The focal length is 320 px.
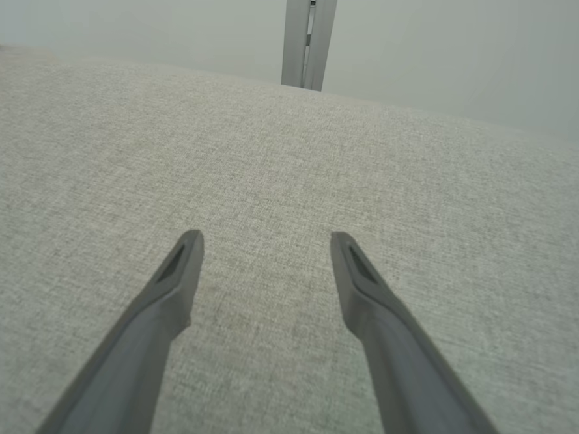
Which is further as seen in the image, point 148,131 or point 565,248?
point 148,131

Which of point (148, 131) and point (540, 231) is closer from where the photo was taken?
point (540, 231)

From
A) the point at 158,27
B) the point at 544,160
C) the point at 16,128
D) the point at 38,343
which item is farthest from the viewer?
the point at 158,27

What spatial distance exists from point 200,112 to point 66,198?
0.11 meters

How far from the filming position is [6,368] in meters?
0.09

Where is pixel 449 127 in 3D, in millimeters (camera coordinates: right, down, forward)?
(117, -66, 247)

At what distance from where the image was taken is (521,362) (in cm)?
11.2

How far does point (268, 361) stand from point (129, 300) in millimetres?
53

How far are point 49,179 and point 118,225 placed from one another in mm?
55

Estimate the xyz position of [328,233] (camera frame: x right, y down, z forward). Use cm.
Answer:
(1.7, 0.7, 14.3)

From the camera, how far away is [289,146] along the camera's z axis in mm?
194

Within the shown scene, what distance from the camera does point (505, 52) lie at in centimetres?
48.4

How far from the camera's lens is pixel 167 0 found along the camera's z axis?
53.2 centimetres

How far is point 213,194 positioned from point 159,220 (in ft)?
0.10

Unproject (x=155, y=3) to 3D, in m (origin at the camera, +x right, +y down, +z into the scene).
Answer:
(-0.238, -0.383, 0.538)

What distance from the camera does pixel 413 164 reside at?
0.19 meters

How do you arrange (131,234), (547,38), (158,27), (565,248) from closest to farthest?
1. (131,234)
2. (565,248)
3. (547,38)
4. (158,27)

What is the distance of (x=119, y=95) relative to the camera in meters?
0.23

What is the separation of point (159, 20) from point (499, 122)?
0.61 meters

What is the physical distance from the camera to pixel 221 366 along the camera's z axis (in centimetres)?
9.8

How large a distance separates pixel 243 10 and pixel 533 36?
0.43m

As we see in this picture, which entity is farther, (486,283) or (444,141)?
(444,141)

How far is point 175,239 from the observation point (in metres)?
0.13
